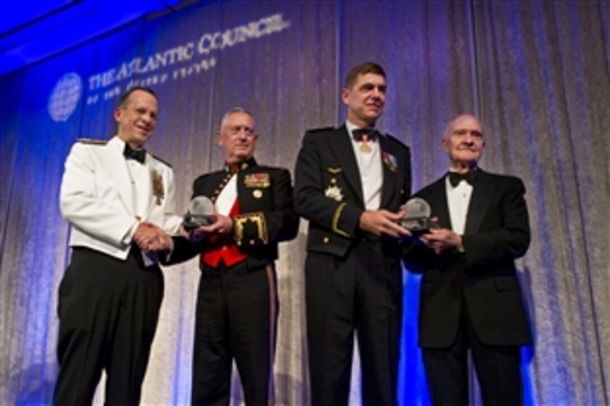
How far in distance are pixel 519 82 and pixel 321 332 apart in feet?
6.67

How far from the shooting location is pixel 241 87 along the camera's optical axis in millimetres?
4484

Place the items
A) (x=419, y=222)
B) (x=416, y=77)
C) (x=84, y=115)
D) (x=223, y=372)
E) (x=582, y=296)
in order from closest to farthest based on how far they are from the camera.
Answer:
(x=419, y=222) → (x=223, y=372) → (x=582, y=296) → (x=416, y=77) → (x=84, y=115)

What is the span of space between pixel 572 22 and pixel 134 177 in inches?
99.1

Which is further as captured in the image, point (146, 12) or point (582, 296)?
point (146, 12)

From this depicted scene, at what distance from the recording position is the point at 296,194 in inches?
92.2

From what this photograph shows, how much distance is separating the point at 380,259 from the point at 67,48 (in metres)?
4.69

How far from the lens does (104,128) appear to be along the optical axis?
5266mm

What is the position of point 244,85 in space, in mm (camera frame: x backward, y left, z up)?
(-4469, 452, 879)

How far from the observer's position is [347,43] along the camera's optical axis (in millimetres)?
3994

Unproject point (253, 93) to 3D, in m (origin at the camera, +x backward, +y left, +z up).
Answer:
(-4.40, 0.38, 0.81)

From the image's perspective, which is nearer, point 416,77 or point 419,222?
point 419,222

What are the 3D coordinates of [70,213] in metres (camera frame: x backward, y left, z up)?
(-2.19, 0.86, -0.04)

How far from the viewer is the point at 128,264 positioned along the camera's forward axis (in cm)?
217

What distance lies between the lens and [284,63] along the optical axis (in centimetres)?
429

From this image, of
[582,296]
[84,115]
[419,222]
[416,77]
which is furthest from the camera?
[84,115]

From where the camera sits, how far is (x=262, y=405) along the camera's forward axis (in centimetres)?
238

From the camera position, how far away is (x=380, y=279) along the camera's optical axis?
215 centimetres

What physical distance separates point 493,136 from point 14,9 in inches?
163

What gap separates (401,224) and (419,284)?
1.30 meters

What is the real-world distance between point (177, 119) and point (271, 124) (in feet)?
3.18

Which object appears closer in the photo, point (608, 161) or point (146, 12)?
point (608, 161)

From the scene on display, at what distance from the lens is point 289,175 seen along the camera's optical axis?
9.11ft
